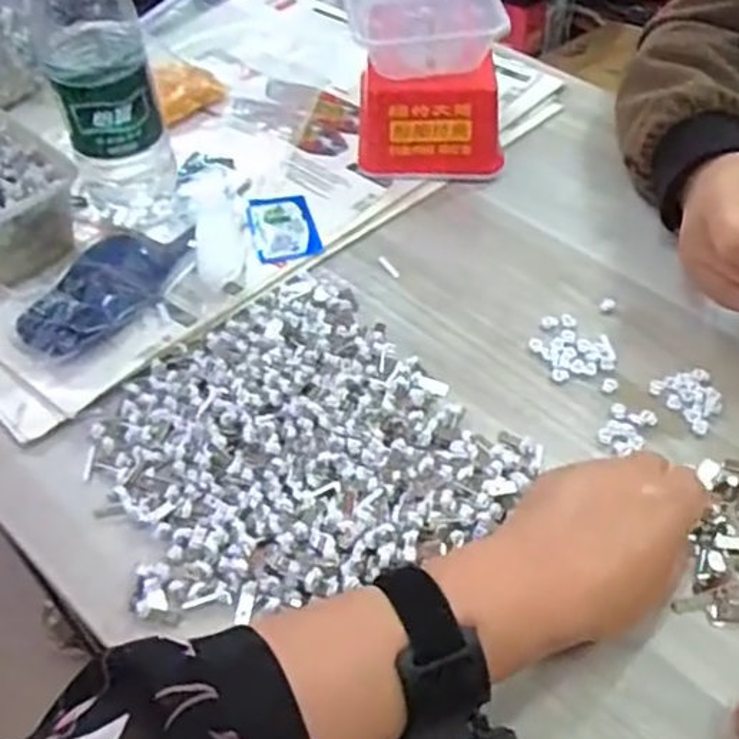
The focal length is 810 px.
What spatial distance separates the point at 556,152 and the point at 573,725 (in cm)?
44.0

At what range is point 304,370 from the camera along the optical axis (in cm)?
49.7

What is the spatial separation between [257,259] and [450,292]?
0.134 meters

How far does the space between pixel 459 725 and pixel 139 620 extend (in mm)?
166

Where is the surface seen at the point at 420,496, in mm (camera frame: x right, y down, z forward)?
(27, 67, 434)

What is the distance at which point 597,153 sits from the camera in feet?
2.121

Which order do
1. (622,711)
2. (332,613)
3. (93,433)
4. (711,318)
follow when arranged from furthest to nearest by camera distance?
1. (711,318)
2. (93,433)
3. (622,711)
4. (332,613)

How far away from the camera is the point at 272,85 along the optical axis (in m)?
0.708

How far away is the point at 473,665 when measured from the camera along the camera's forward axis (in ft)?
1.063

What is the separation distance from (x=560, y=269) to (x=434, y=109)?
148mm

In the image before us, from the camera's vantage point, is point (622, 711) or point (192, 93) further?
point (192, 93)

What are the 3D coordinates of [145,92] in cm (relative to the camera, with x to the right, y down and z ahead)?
(-14.2, -17.6, 51.6)

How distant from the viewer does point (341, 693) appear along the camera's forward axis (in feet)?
0.991

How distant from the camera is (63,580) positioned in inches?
16.25

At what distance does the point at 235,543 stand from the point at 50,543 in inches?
3.63

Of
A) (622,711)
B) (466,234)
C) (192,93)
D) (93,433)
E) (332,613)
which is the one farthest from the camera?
(192,93)

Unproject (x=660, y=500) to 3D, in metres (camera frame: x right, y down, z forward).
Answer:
(0.137, 0.061, 0.378)

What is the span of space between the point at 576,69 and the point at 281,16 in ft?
3.447

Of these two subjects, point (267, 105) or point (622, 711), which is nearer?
point (622, 711)

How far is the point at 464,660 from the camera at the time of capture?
323 mm

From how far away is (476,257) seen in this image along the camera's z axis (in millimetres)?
572

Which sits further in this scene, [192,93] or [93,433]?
[192,93]

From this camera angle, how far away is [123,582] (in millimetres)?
418
